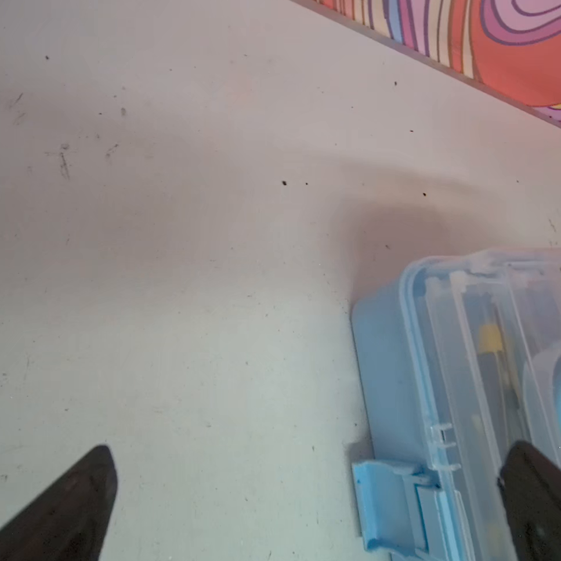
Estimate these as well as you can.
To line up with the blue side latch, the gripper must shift right.
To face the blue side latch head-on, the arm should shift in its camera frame down.
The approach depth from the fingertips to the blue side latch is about 8.1 cm.
